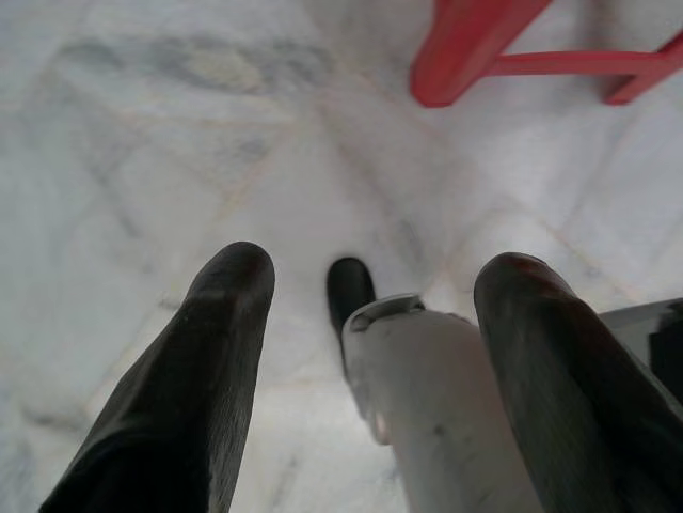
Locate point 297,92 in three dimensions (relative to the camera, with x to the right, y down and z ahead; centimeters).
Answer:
(-7.0, -23.7, 62.0)

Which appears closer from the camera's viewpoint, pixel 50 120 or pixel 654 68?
pixel 654 68

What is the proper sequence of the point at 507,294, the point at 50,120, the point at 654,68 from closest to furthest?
the point at 507,294 < the point at 654,68 < the point at 50,120

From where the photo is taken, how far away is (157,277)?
0.630 metres

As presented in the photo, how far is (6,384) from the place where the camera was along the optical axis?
0.629 meters

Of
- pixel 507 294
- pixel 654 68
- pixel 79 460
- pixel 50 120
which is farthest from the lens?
pixel 50 120

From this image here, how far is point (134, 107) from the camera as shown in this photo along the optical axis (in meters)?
0.615

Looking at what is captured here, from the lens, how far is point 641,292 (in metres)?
0.669

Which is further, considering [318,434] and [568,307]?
[318,434]

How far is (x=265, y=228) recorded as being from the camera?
63.0cm

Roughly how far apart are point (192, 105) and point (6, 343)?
1.434 ft

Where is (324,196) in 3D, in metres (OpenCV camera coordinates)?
(-0.030, -0.089, 0.631)

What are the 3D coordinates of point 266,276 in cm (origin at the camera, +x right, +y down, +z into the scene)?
(-1.8, 0.4, 9.9)

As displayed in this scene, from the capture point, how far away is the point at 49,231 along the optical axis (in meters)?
0.622

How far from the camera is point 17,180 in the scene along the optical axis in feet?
2.023

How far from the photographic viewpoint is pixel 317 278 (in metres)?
0.636

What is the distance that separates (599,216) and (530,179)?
0.401 feet

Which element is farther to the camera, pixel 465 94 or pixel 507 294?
pixel 465 94

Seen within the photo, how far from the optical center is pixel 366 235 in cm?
63.6

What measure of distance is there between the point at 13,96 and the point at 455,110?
629mm

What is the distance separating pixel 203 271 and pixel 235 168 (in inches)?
22.18

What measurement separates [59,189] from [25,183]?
49 mm

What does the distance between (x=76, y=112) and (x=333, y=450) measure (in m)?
0.614
